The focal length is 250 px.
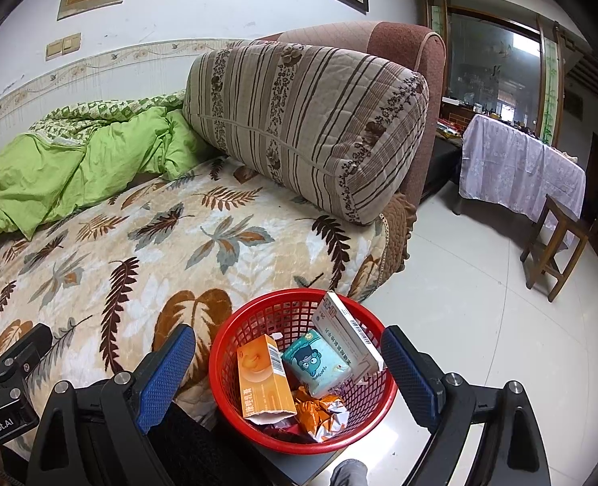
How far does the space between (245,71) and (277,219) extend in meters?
0.399

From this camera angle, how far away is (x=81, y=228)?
0.454m

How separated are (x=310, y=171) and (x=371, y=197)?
13.0 centimetres

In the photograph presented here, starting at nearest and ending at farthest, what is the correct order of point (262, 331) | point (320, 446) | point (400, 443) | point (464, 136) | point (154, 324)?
point (320, 446) < point (154, 324) < point (262, 331) < point (400, 443) < point (464, 136)

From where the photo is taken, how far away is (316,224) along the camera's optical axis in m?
0.473

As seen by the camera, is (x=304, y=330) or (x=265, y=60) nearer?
(x=304, y=330)

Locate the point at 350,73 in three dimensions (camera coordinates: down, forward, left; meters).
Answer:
(-0.295, 0.349, -0.091)

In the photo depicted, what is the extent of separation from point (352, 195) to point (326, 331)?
23.4 cm

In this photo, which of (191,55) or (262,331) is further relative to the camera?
(191,55)

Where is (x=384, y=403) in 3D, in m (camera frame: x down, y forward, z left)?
(0.158, 0.197, -0.088)

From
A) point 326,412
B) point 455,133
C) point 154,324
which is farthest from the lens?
point 455,133

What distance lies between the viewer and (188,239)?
1.385 ft

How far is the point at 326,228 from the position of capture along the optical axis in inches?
18.32

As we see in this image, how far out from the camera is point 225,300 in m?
0.317

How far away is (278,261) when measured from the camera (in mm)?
389

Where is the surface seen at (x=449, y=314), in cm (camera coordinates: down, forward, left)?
(27.5, 82.8, -61.0)

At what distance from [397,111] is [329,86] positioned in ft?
0.443

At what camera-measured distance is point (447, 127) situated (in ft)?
6.190

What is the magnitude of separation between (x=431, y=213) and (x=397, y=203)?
3.785ft

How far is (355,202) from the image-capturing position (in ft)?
1.379

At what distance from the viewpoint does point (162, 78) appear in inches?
32.25

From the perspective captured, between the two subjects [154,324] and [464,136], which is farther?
[464,136]

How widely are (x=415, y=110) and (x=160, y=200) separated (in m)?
0.590
